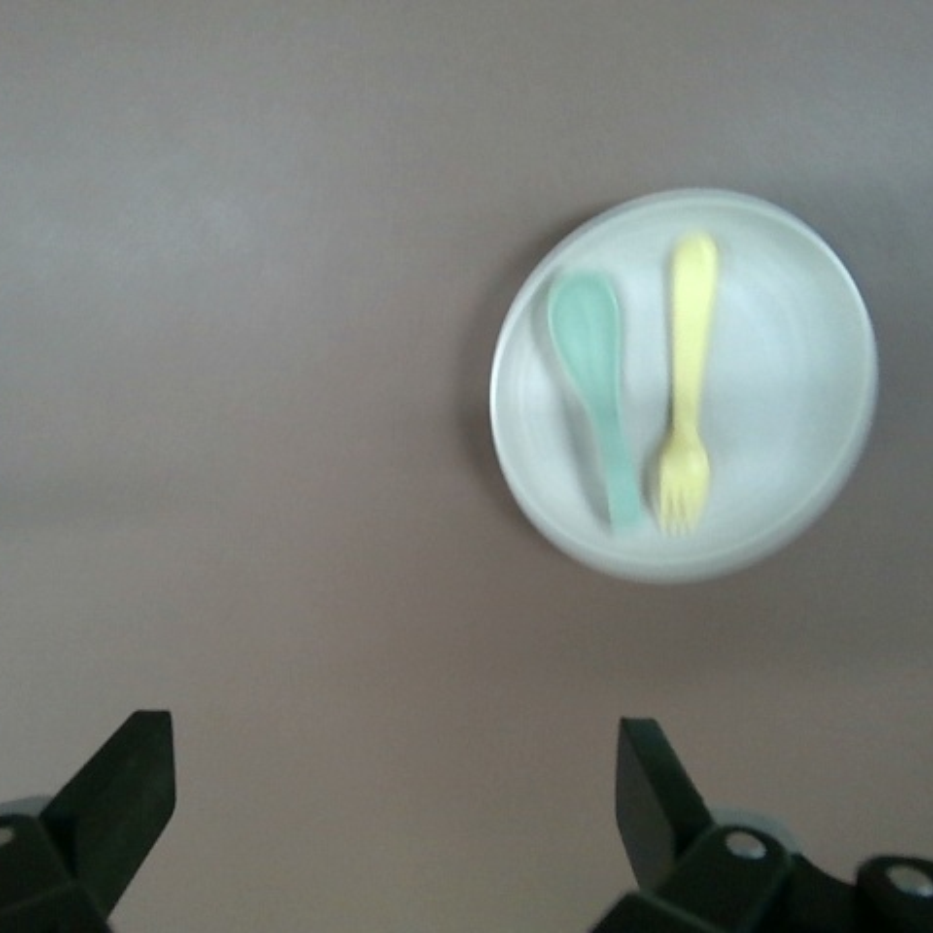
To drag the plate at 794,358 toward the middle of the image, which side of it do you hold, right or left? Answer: left
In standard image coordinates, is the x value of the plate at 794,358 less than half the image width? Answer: no
